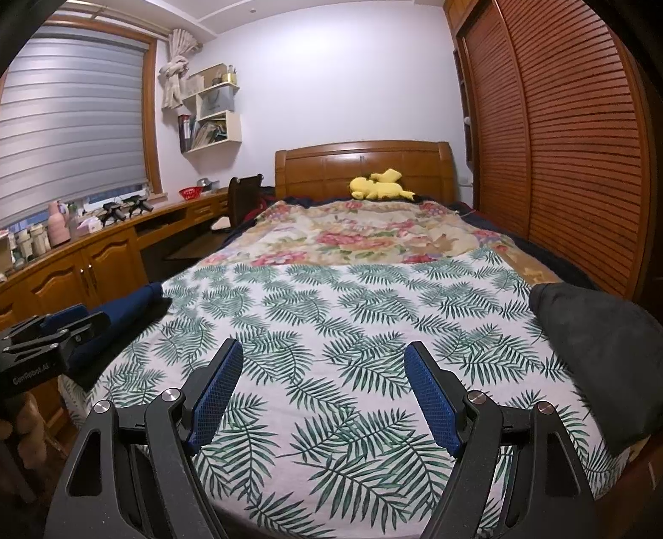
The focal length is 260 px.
Which of these is closer to the viewer: pixel <529, 356> or pixel <414, 190>? Reply in plain English.
Should be pixel <529, 356>.
Estimate the distance between the camera and pixel <282, 234>. Reply in plain English.
Somewhere near 54.2 inches.
Less than 20 inches from the camera: is that where pixel <240, 430> is?
Yes.
